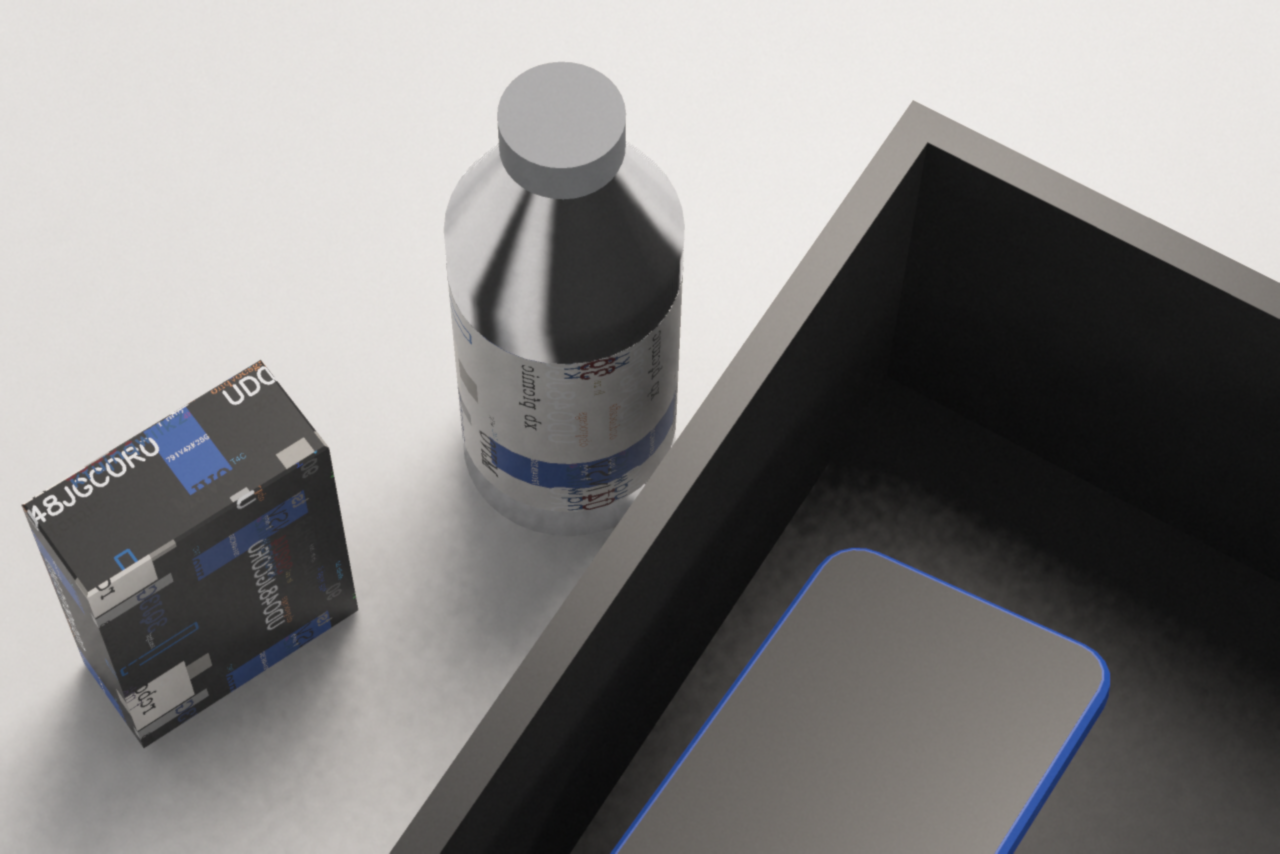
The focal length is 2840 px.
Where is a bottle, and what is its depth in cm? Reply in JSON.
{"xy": [565, 306], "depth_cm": 68.4}
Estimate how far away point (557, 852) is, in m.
0.723
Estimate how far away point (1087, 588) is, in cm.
77.5
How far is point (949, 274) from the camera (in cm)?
74.7
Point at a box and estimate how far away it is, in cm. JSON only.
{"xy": [198, 551], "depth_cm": 68.8}
